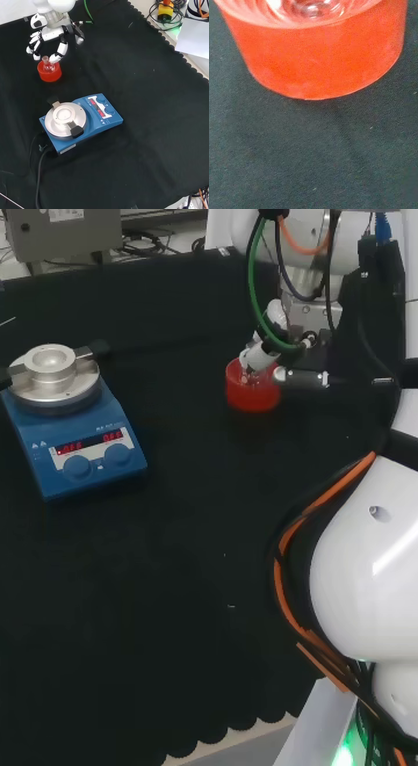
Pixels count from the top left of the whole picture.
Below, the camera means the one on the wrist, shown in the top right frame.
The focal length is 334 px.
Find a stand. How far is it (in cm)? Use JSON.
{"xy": [315, 54], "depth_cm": 14.4}
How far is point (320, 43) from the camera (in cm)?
13.9
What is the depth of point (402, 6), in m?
0.154
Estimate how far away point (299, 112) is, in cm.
16.7
